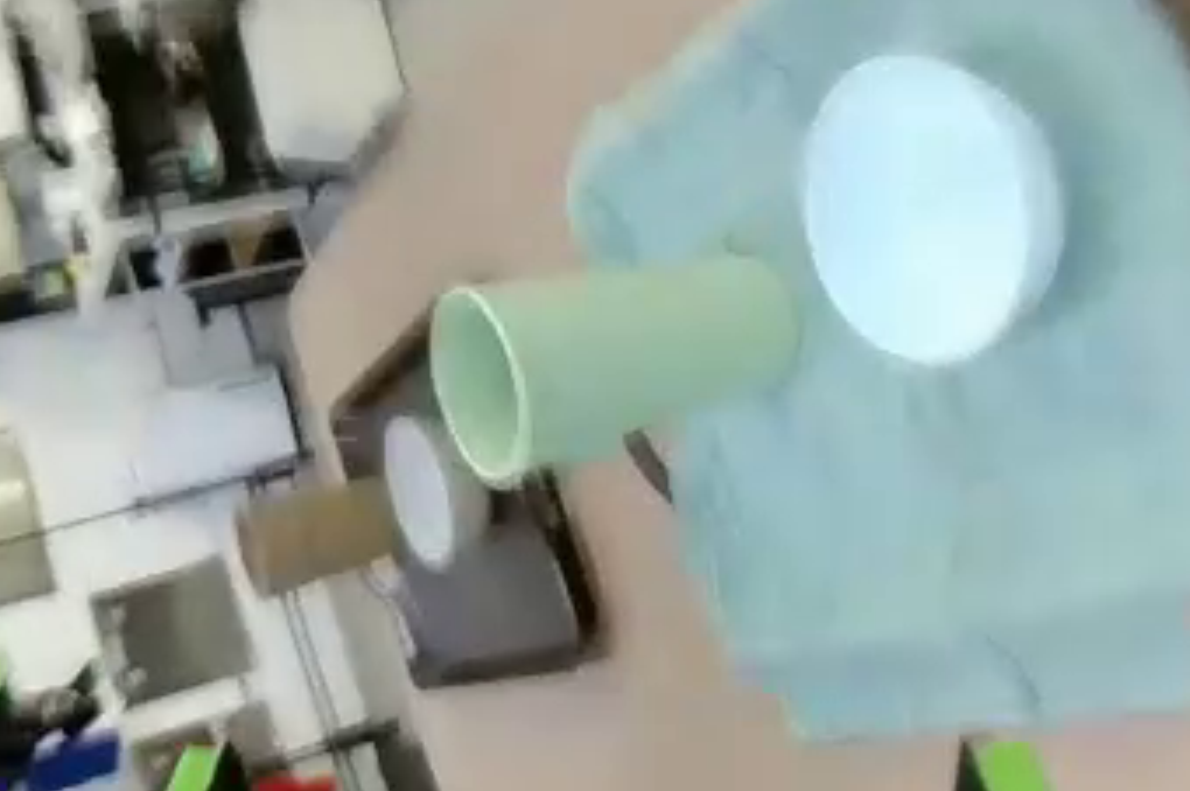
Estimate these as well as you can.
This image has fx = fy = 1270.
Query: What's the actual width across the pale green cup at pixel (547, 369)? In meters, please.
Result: 0.074m
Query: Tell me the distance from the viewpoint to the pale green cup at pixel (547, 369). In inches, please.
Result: 20.6in
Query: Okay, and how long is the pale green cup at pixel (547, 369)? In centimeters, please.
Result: 17.0cm
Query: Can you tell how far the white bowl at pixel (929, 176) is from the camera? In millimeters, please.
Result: 449mm
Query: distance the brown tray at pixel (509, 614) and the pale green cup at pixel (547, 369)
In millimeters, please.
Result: 500mm
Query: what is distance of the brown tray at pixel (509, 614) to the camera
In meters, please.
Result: 0.992m
